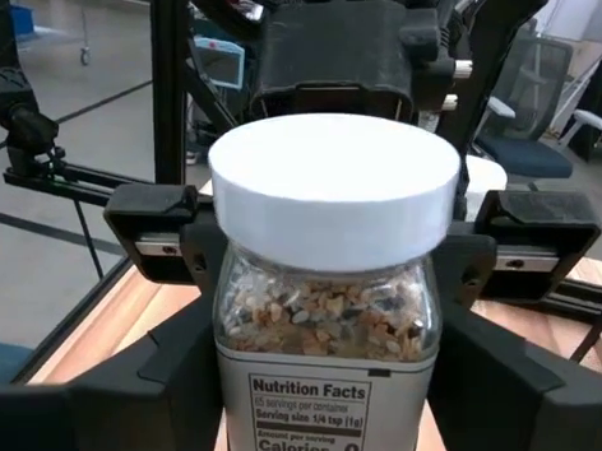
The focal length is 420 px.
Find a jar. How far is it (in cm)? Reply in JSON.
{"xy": [336, 182], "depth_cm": 6.5}
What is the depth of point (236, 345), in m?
0.077
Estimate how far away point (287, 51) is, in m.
0.121
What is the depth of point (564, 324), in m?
0.554
